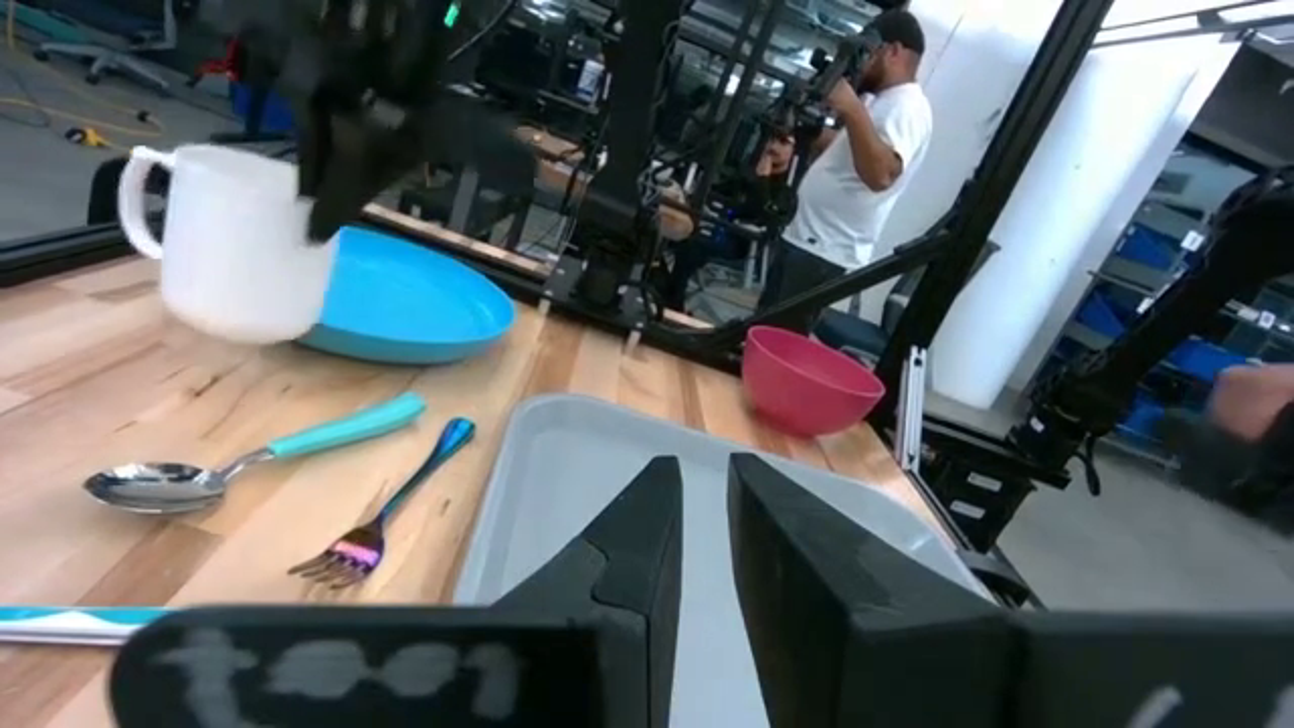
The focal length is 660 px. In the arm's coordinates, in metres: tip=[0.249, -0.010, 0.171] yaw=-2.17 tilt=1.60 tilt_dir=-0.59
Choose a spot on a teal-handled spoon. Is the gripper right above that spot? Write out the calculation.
Teal-handled spoon: pixel (158, 488)
Going straight down, the gripper lands: below the picture
Offset right in the picture ≈ -0.184 m
Offset up in the picture ≈ 0.159 m
Picture right, in the arm's axes = (cos(yaw), sin(yaw)) = (cos(-2.17), sin(-2.17)) = (-0.564, -0.826)
Picture up, in the arm's axes = (-sin(yaw), cos(yaw)) = (0.826, -0.564)
Move = offset right * picture right + offset up * picture up = -0.184 * (-0.564, -0.826) + 0.159 * (0.826, -0.564) = (0.235, 0.062) m
New position = tip + move = (0.249, -0.010) + (0.235, 0.062) = (0.484, 0.052) m
Distance to move = sqrt(0.235^2 + 0.062^2) = 0.243 m
Lined up (within 0.02 m)? 0.243 >= 0.02, so no
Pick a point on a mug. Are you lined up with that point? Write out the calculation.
Mug: pixel (245, 271)
Going straight down, the gripper lands: below the picture
Offset right in the picture ≈ -0.206 m
Offset up in the picture ≈ 0.240 m
Picture right, in the arm's axes = (cos(yaw), sin(yaw)) = (cos(-2.17), sin(-2.17)) = (-0.564, -0.826)
Picture up, in the arm's axes = (-sin(yaw), cos(yaw)) = (0.826, -0.564)
Move = offset right * picture right + offset up * picture up = -0.206 * (-0.564, -0.826) + 0.240 * (0.826, -0.564) = (0.314, 0.035) m
New position = tip + move = (0.249, -0.010) + (0.314, 0.035) = (0.563, 0.025) m
Distance to move = sqrt(0.314^2 + 0.035^2) = 0.316 m
Lined up (within 0.02 m)? 0.316 >= 0.02, so no
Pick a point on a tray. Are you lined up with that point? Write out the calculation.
Tray: pixel (581, 443)
Going straight down, the gripper lands: below the picture
Offset right in the picture ≈ -0.006 m
Offset up in the picture ≈ 0.352 m
Picture right, in the arm's axes = (cos(yaw), sin(yaw)) = (cos(-2.17), sin(-2.17)) = (-0.564, -0.826)
Picture up, in the arm's axes = (-sin(yaw), cos(yaw)) = (0.826, -0.564)
Move = offset right * picture right + offset up * picture up = -0.006 * (-0.564, -0.826) + 0.352 * (0.826, -0.564) = (0.294, -0.194) m
New position = tip + move = (0.249, -0.010) + (0.294, -0.194) = (0.543, -0.204) m
Distance to move = sqrt(0.294^2 + (-0.194)^2) = 0.352 m
Lined up (within 0.02 m)? 0.352 >= 0.02, so no
